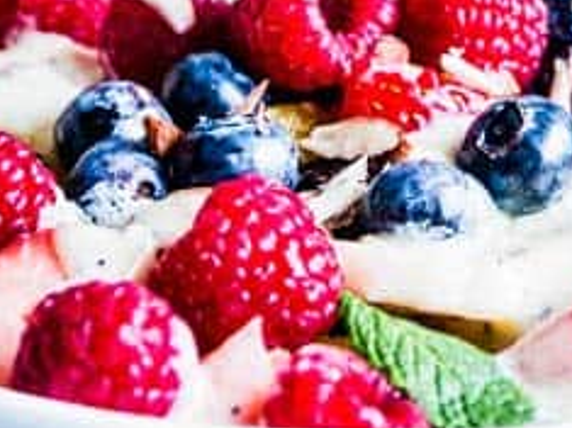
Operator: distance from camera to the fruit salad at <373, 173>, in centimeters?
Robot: Approximately 56.2 centimeters.
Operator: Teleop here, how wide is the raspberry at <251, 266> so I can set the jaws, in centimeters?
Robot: Roughly 2.6 centimeters.
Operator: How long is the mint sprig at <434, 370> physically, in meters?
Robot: Roughly 0.030 meters at its longest.
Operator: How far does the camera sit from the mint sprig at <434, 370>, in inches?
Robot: Around 19.8 inches.
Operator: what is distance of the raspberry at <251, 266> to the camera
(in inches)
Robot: Roughly 20.2 inches from the viewpoint.
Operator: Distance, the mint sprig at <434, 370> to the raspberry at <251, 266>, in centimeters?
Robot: About 3.0 centimeters apart.
